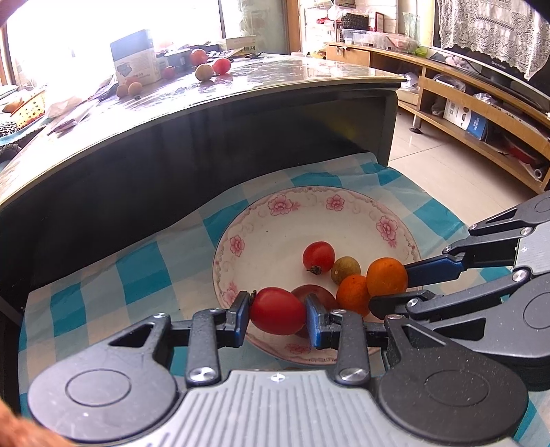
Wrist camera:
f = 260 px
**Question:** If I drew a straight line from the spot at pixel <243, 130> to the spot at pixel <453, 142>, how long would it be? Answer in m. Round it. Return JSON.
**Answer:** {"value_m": 1.28}

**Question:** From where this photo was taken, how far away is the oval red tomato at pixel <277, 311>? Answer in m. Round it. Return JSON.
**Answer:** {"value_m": 0.14}

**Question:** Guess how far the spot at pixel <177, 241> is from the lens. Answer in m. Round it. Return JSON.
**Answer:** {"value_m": 0.26}

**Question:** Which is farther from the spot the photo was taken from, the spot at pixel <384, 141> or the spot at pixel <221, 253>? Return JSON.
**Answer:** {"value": "spot at pixel <384, 141>"}

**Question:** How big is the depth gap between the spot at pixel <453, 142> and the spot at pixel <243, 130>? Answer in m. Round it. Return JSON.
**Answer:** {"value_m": 0.77}

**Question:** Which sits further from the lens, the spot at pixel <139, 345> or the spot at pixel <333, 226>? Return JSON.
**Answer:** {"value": "spot at pixel <333, 226>"}

